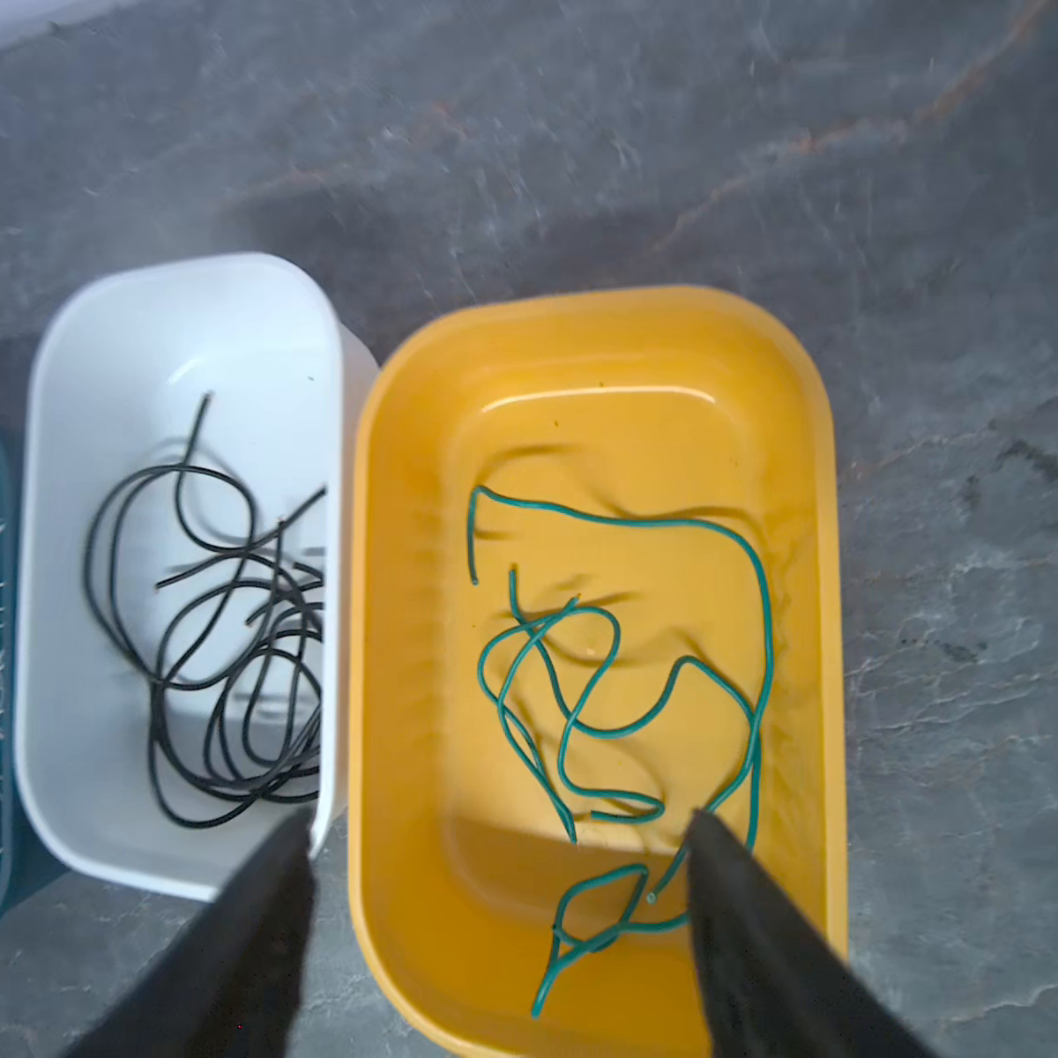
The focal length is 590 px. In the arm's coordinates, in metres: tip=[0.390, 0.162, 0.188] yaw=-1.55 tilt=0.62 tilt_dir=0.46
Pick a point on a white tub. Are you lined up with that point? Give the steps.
White tub: pixel (227, 324)
Where the gripper would land if lowered vertically: (604, 670)
Offset right in the image ≈ -0.181 m
Offset up in the image ≈ 0.155 m
Image right, in the arm's axes = (cos(yaw), sin(yaw)) = (cos(-1.55), sin(-1.55)) = (0.021, -1.000)
Image up, in the arm's axes = (-sin(yaw), cos(yaw)) = (1.000, 0.021)
Move = offset right × image right + offset up × image up = -0.181 × (0.021, -1.000) + 0.155 × (1.000, 0.021) = (0.151, 0.184) m
New position = tip + move = (0.390, 0.162) + (0.151, 0.184) = (0.541, 0.346) m
Distance to move = √(0.151² + 0.184²) = 0.238 m
Lined up (within 0.02 m)? 0.238 ≥ 0.02, so no
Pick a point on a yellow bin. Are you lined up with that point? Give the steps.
Yellow bin: pixel (627, 402)
Where the gripper would land if lowered vertically: (604, 670)
Offset right in the image ≈ 0.011 m
Offset up in the image ≈ 0.109 m
Image right, in the arm's axes = (cos(yaw), sin(yaw)) = (cos(-1.55), sin(-1.55)) = (0.021, -1.000)
Image up, in the arm's axes = (-sin(yaw), cos(yaw)) = (1.000, 0.021)
Move = offset right × image right + offset up × image up = 0.011 × (0.021, -1.000) + 0.109 × (1.000, 0.021) = (0.109, -0.009) m
New position = tip + move = (0.390, 0.162) + (0.109, -0.009) = (0.499, 0.153) m
Distance to move = √(0.109² + (-0.009)²) = 0.109 m
Lined up (within 0.02 m)? 0.109 ≥ 0.02, so no
